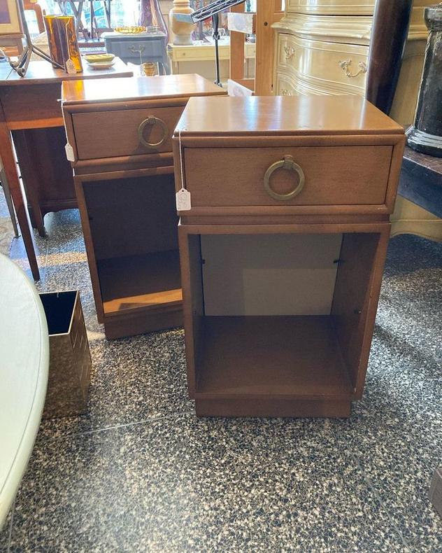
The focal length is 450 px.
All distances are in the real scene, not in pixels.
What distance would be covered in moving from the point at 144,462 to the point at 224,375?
11.0 inches

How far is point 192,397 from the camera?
1111mm

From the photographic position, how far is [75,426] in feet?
3.78

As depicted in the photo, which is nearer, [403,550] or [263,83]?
[403,550]

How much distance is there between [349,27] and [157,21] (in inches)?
127

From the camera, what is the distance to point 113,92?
4.09ft

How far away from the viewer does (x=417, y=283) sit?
174 centimetres

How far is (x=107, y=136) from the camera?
1.19 meters

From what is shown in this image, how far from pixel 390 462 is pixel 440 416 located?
0.22 meters

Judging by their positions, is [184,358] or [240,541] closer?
[240,541]

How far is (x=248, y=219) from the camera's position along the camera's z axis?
2.92 feet

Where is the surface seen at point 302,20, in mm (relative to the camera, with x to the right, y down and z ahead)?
(342, -1073, 1892)

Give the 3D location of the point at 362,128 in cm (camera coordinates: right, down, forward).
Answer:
(26, -27, 81)

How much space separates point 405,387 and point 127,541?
818mm

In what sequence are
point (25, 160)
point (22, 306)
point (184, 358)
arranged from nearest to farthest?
point (22, 306) < point (184, 358) < point (25, 160)

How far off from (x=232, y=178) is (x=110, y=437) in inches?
27.9

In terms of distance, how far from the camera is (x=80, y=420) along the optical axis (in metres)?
1.17

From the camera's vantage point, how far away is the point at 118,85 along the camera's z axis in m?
1.36

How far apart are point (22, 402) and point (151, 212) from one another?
131 cm

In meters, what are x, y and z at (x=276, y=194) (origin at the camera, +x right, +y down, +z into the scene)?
(0.11, -0.16, 0.85)

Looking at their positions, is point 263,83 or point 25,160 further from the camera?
point 263,83

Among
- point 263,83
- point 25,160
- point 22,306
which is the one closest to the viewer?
point 22,306

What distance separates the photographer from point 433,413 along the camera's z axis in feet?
3.85
